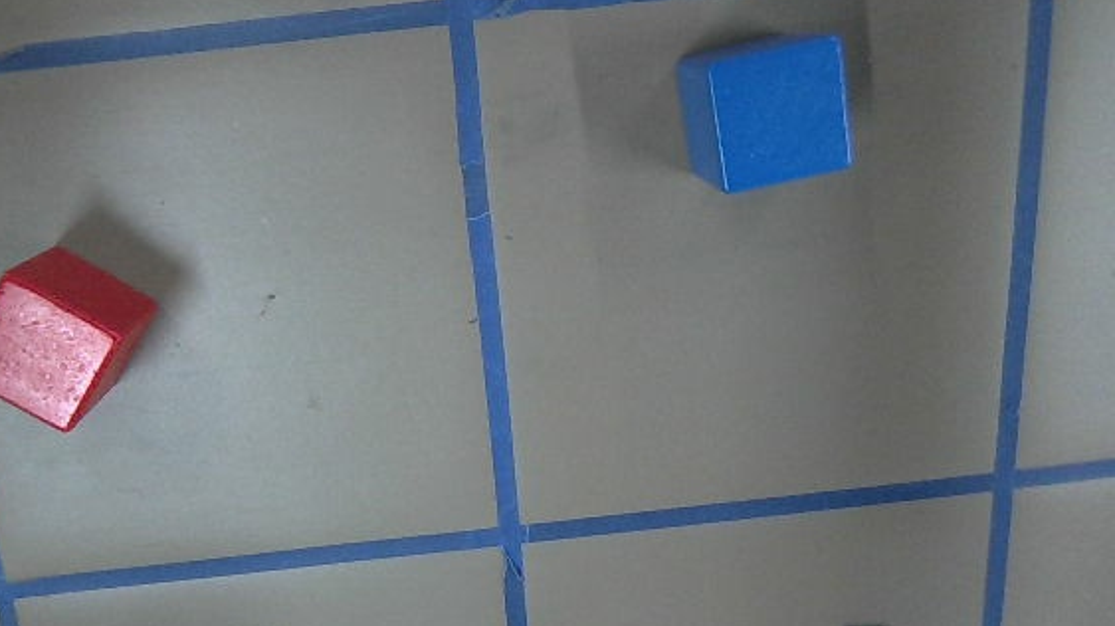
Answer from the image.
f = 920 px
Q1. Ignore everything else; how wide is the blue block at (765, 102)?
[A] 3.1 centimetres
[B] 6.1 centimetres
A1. [B] 6.1 centimetres

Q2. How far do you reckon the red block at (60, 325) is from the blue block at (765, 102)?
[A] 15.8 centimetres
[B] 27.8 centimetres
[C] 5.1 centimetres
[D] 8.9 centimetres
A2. [B] 27.8 centimetres

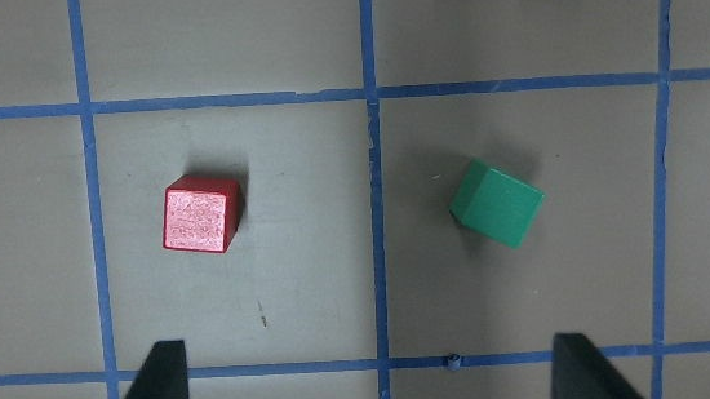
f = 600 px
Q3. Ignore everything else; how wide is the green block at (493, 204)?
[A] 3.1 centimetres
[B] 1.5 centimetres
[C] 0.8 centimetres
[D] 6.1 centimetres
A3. [D] 6.1 centimetres

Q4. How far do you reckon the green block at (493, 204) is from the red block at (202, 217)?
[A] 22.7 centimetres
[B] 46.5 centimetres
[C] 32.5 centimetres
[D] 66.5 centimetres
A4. [A] 22.7 centimetres

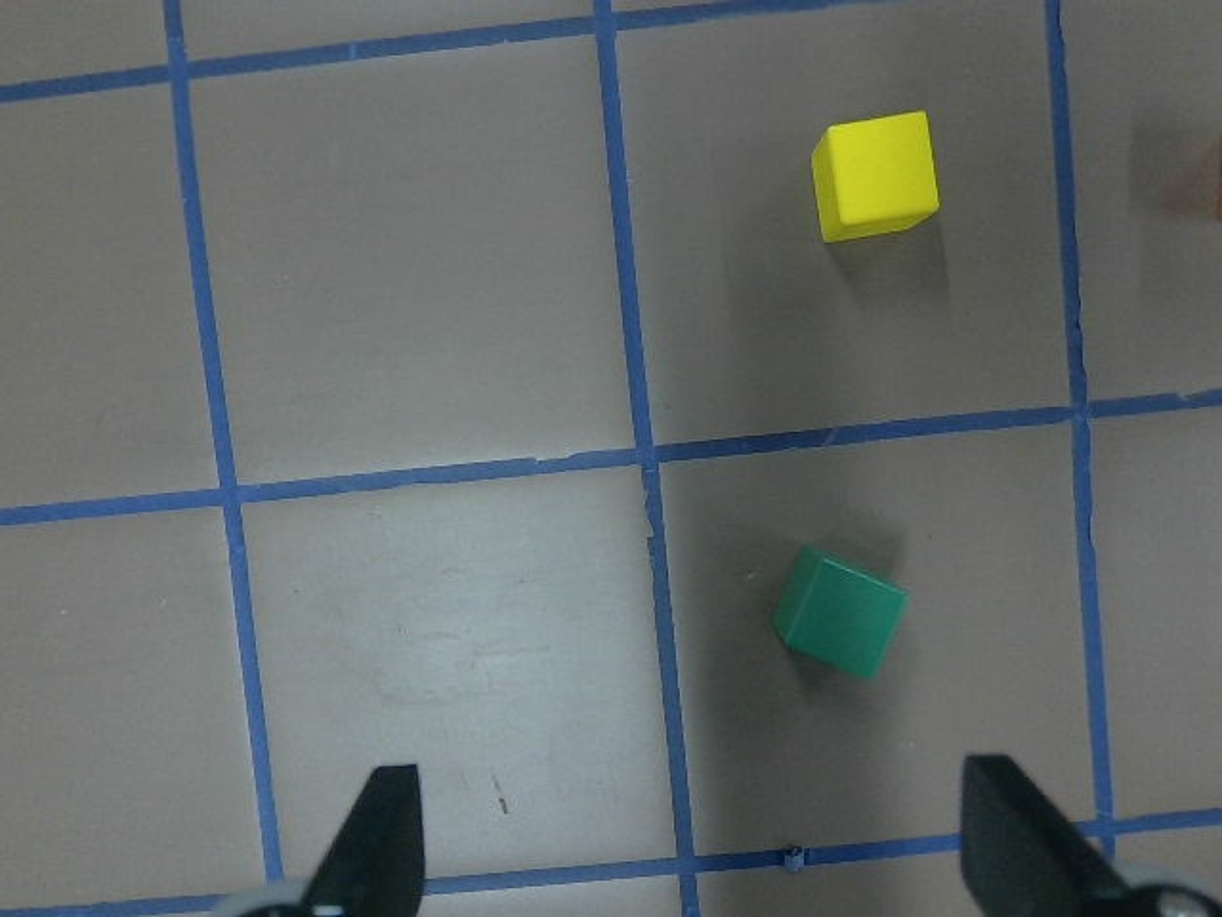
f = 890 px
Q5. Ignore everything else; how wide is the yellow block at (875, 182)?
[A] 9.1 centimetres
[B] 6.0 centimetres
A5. [B] 6.0 centimetres

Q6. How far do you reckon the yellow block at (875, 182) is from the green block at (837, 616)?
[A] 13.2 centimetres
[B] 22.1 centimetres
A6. [B] 22.1 centimetres

